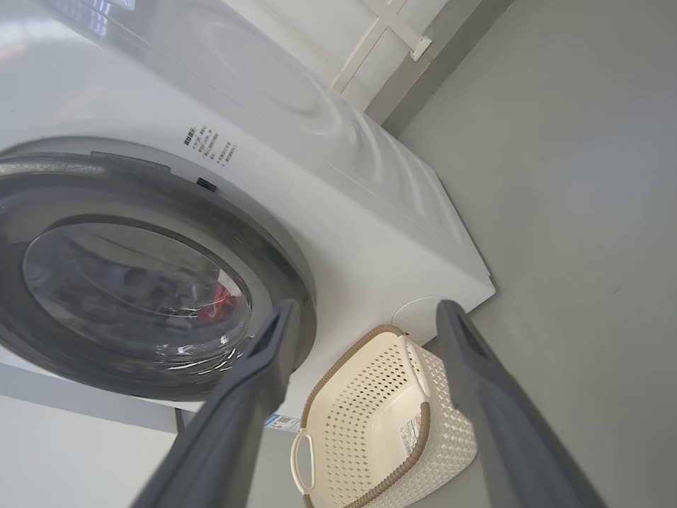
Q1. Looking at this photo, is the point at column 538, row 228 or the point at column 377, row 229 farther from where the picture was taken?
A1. the point at column 538, row 228

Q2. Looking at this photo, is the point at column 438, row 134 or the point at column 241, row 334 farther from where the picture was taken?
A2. the point at column 438, row 134

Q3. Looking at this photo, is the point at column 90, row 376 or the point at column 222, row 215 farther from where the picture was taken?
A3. the point at column 90, row 376

